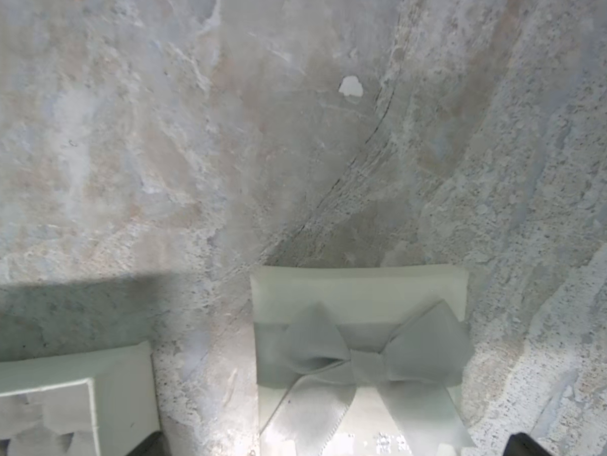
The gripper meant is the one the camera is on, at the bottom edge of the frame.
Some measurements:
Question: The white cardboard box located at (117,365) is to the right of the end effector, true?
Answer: no

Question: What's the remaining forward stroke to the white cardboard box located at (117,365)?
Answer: 2.5 centimetres

